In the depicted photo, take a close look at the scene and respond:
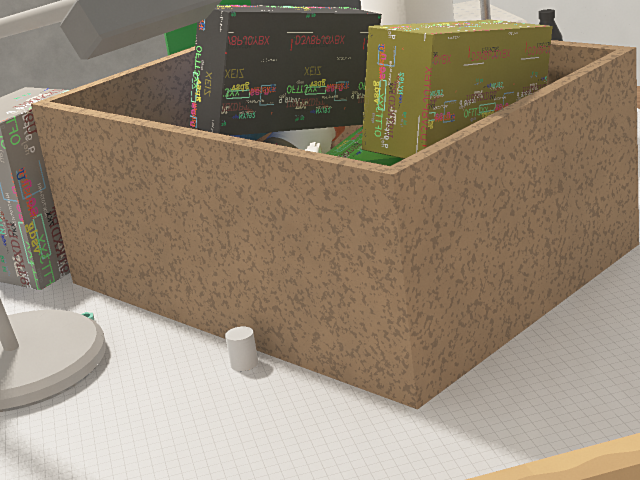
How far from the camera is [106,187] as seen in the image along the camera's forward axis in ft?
3.063

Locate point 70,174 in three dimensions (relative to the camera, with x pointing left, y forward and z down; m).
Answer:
(0.211, 0.965, -0.056)

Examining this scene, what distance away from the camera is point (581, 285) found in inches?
35.47

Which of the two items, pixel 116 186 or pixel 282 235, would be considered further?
pixel 116 186

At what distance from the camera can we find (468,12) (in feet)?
8.587

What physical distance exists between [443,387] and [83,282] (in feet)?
1.257

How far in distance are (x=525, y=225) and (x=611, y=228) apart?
0.422 ft

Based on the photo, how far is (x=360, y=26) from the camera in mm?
939

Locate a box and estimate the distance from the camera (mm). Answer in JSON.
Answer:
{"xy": [279, 68], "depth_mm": 889}

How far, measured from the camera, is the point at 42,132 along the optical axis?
0.971 meters

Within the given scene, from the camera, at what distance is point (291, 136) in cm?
103.8

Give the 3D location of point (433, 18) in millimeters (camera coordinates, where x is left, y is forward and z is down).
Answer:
(-107, 1069, -208)

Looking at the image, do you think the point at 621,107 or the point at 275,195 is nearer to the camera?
the point at 275,195

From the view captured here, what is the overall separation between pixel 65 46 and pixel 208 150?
2.433m

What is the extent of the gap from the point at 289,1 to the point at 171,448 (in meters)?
3.028

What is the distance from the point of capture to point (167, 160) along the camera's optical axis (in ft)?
2.822

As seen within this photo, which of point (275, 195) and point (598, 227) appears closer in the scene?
point (275, 195)

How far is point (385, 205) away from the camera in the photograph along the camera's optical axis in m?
0.716
